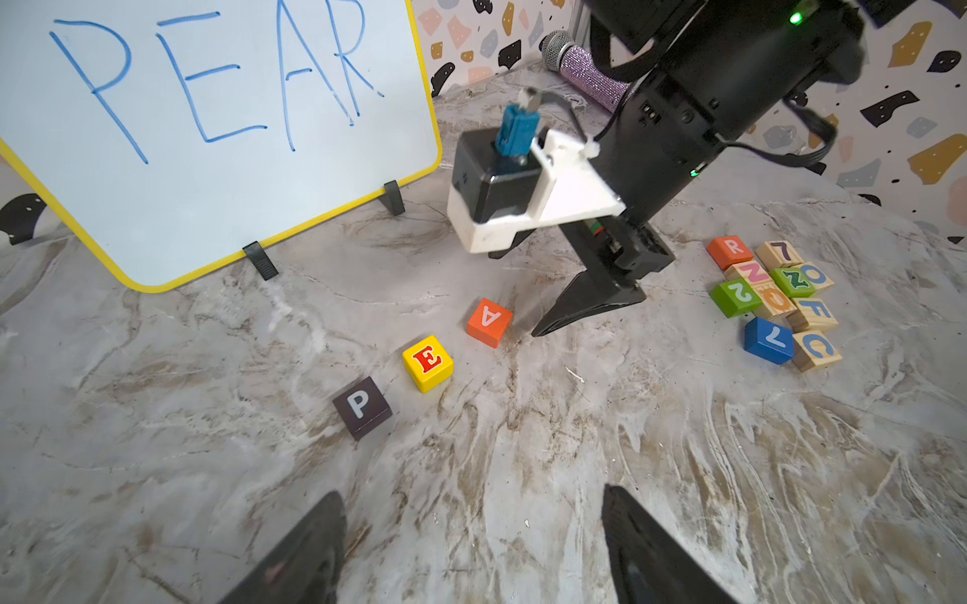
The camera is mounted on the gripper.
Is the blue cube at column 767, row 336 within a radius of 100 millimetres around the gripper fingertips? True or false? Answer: false
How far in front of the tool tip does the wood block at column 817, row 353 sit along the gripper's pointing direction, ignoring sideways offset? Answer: 182 millimetres
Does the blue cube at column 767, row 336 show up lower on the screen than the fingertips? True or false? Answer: false
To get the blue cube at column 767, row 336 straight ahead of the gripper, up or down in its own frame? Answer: down
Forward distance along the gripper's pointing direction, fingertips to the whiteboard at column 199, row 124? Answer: 219 millimetres
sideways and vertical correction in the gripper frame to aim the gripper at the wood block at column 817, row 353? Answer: 292 millimetres right and 71 millimetres down
